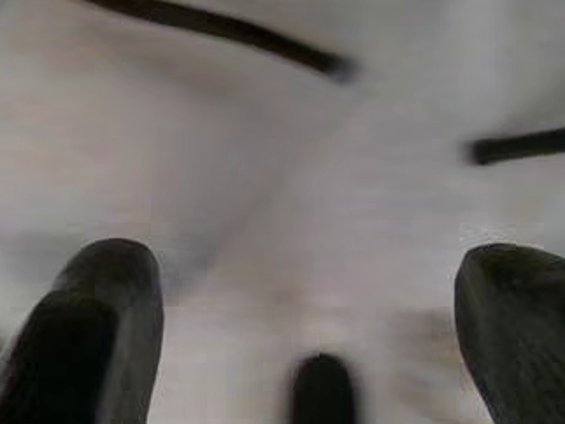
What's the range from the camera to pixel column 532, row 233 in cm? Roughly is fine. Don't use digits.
Sixty-five centimetres

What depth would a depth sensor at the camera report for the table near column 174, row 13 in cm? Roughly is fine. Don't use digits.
Fifty-nine centimetres

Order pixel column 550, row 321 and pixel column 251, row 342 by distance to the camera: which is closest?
Pixel column 550, row 321

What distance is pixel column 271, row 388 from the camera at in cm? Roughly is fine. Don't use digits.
Sixty-three centimetres

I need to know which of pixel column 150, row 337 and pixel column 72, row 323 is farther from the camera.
Pixel column 150, row 337

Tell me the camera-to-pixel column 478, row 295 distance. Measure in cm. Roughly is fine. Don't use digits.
Ten centimetres

